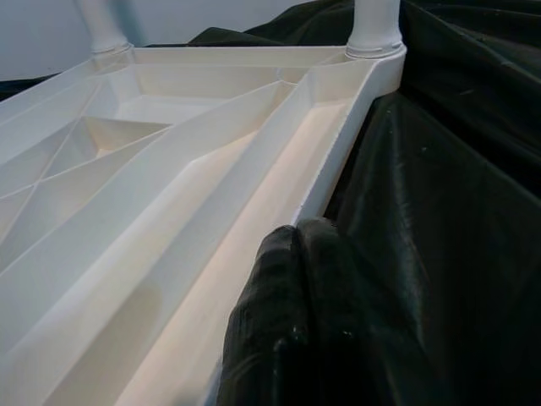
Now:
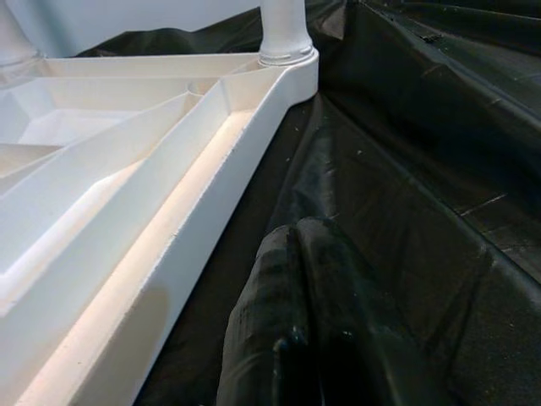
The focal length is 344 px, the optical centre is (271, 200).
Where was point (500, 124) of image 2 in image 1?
out of view
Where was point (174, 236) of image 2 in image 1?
[301, 207]
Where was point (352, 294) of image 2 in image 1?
on the gripper
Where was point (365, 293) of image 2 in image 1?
on the gripper
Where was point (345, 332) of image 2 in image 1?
on the gripper
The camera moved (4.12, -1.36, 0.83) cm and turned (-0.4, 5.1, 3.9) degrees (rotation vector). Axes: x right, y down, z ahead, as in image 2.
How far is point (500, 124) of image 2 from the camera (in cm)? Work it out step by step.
Match in image 1: out of view, so can't triangulate
Depth ≈ 18.4 cm
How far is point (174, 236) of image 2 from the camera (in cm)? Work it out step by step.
Match in image 1: (301, 207)
Lens distortion: small
Corrected for the turn = (301, 207) rotated by (0.4, -5.1, -3.9) degrees = (271, 204)
Shift in x = 271 − 174 = 97 px
Pixels from centre = 271 − 271 = 0 px
Depth = (focal length × move right − pixels from centre × move ahead) / shift = (344 × 4.12 − 0 × 0.83) / 97 = (1417.28 − 0) / 97 = 1417.28 / 97 = 14.6 cm
